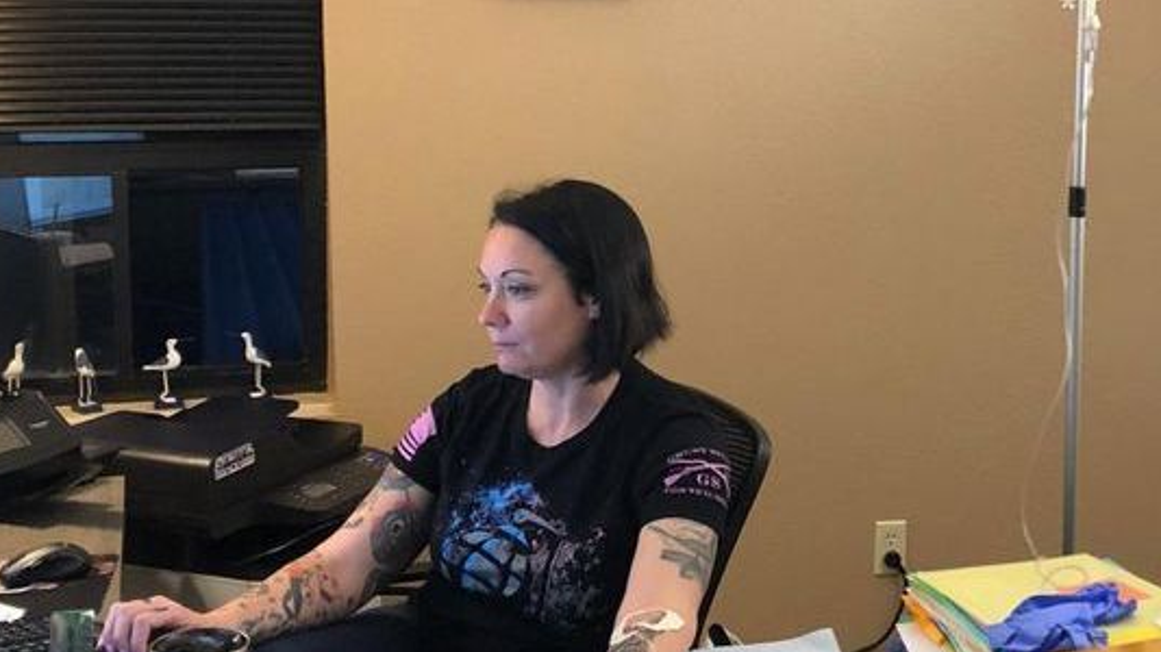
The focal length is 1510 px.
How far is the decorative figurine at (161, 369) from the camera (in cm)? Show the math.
Endpoints: (168, 338), (170, 411)
True span ≈ 14.6 cm
Apparent span = √((170 − 168)² + (411 − 338)²) = 73 px
Depth = focal length × true span / apparent span = 1510 × 14.6 / 73 = 302.0 cm
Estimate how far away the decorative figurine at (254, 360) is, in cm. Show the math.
Endpoints: (249, 331), (260, 399)
True span ≈ 14.0 cm
Apparent span = √((260 − 249)² + (399 − 331)²) = 69 px
Depth = focal length × true span / apparent span = 1510 × 14.0 / 69 = 306.4 cm
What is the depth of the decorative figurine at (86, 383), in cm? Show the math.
Endpoints: (80, 346), (89, 412)
True span ≈ 13.2 cm
Apparent span = √((89 − 80)² + (412 − 346)²) = 67 px
Depth = focal length × true span / apparent span = 1510 × 13.2 / 67 = 297.5 cm
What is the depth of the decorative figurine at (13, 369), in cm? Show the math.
Endpoints: (18, 342), (10, 397)
True span ≈ 9.5 cm
Apparent span = √((18 − 10)² + (397 − 342)²) = 56 px
Depth = focal length × true span / apparent span = 1510 × 9.5 / 56 = 256.2 cm
